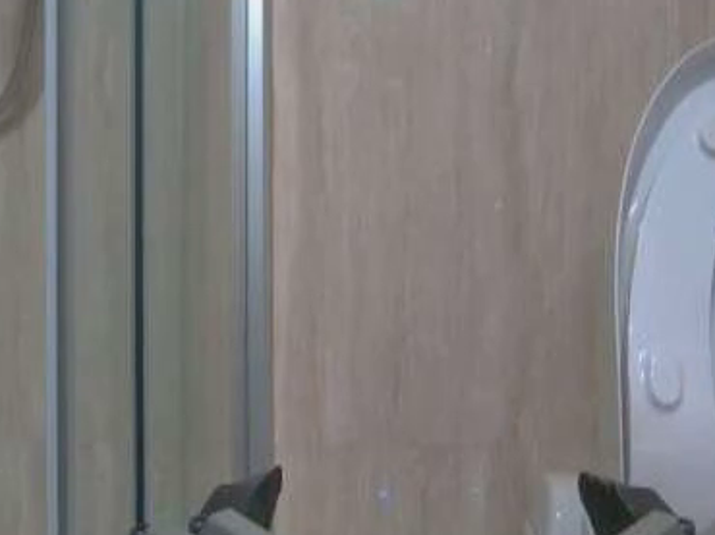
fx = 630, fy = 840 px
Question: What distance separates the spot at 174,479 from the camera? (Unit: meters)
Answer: Maybe 0.614m.

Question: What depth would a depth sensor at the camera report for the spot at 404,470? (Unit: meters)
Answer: About 0.856m from the camera.

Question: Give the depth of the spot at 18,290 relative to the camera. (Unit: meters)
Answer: Around 0.919m.

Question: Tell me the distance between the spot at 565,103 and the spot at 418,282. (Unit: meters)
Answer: 0.291m

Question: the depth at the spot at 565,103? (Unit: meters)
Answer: Around 0.893m.

